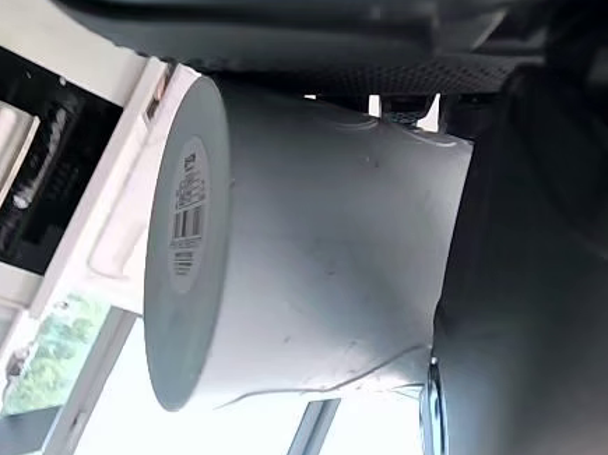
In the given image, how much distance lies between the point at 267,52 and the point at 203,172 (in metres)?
0.026

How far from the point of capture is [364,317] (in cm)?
7.6

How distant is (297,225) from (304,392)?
3.4 cm

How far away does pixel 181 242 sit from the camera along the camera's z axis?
8.6 centimetres

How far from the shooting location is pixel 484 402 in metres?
0.059

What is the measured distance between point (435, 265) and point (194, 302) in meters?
0.045

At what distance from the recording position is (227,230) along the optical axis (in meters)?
0.069

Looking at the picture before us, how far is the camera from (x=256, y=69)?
72 mm

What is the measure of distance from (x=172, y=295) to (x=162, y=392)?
0.019 m

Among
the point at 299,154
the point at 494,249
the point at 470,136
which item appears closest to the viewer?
the point at 494,249

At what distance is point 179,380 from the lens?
0.082 metres

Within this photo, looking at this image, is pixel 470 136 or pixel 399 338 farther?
pixel 470 136

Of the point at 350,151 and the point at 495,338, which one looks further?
the point at 350,151

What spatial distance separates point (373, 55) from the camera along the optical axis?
0.196 ft

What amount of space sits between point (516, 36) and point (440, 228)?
3.9cm

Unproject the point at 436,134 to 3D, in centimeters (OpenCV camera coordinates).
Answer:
(2.9, -2.0, 8.8)

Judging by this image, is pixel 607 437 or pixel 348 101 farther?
pixel 348 101

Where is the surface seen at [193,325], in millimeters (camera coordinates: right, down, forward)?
(-19, 17, 77)

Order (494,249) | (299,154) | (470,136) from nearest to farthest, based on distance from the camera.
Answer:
(494,249)
(299,154)
(470,136)

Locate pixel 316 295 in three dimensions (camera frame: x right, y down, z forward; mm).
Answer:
(2, 12, 73)

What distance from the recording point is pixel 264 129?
0.241 feet

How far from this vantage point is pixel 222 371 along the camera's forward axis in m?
0.074
